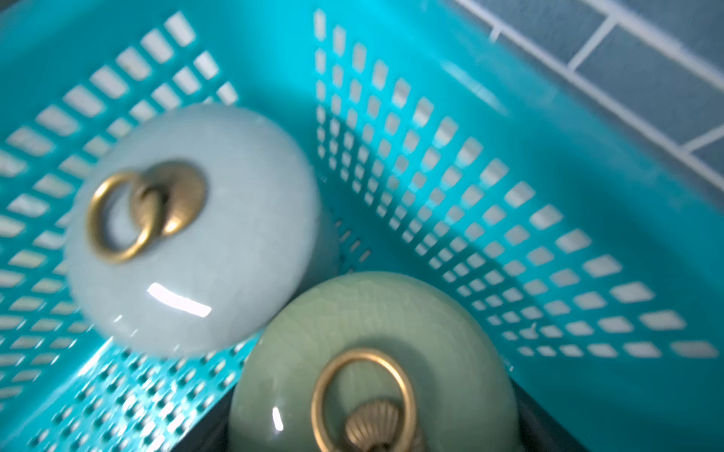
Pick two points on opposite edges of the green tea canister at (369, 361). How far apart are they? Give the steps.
True size ≈ 7.0 cm
Edge pixels: (247, 361), (502, 361)
Size in the image = 502 - 247 = 255 px
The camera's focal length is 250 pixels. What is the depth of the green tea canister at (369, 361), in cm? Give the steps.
Depth = focal length · true size / size in the image = 250 · 7.0 / 255 = 6.9 cm
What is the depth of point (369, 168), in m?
0.134
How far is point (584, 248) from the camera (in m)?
0.085
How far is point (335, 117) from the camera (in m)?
0.126
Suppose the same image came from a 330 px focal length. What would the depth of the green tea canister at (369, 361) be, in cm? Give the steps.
Depth = focal length · true size / size in the image = 330 · 7.0 / 255 = 9.1 cm
